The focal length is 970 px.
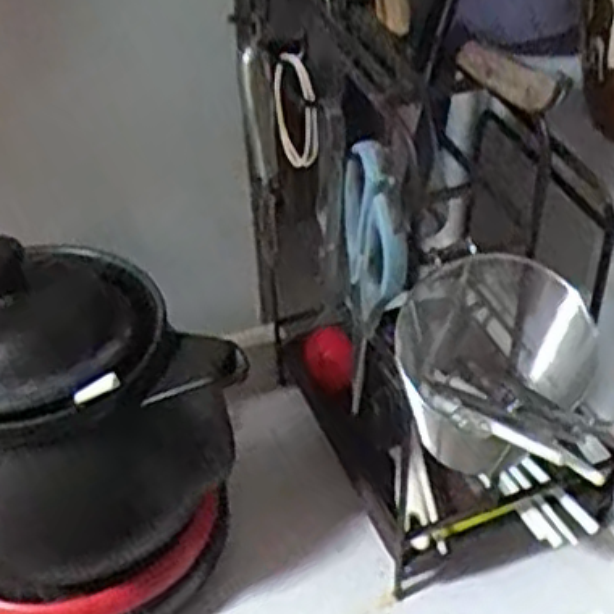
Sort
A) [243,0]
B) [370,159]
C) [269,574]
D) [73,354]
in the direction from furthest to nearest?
[269,574], [243,0], [73,354], [370,159]

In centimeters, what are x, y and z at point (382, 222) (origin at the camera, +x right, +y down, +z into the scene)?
(3.8, -4.2, 48.8)

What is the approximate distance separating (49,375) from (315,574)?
10.50 inches

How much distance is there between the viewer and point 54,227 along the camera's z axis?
0.92 m

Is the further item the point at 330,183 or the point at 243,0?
the point at 243,0

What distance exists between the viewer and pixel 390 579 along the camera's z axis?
27.47 inches

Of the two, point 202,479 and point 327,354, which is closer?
point 202,479

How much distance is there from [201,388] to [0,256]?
0.454 feet

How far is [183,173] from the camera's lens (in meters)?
1.06

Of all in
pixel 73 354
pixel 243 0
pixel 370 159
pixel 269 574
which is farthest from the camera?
pixel 269 574

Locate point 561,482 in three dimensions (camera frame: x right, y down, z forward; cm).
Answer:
(18.6, 12.8, 69.2)

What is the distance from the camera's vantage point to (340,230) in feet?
1.89

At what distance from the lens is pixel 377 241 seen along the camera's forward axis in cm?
50.8

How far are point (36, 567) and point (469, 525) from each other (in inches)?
11.94

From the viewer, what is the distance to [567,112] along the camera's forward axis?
0.71 meters

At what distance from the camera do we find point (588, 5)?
662mm

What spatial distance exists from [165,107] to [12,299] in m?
0.46

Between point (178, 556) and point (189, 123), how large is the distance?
0.54m

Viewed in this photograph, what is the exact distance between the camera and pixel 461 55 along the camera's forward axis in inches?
19.96

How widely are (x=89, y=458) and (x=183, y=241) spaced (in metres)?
0.55

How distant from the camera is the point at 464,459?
54.8 centimetres

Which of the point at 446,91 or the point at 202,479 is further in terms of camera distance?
the point at 202,479

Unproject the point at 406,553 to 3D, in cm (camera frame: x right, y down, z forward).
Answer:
(7.0, 17.3, 66.4)
